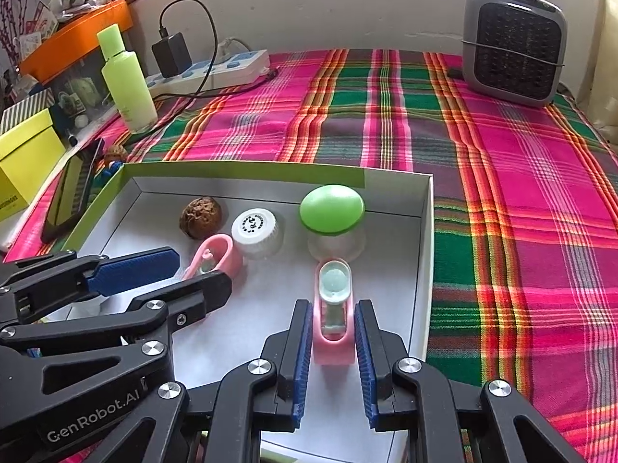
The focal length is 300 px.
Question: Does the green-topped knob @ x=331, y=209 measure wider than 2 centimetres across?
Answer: yes

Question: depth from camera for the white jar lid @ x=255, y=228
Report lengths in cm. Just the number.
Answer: 16.2

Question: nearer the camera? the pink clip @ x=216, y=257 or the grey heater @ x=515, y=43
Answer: pink clip

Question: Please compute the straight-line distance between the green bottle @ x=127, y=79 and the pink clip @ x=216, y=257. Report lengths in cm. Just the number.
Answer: 28.6

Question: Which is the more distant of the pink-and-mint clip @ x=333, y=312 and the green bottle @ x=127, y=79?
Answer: green bottle

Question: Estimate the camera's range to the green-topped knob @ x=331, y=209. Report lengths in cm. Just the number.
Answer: 14.8

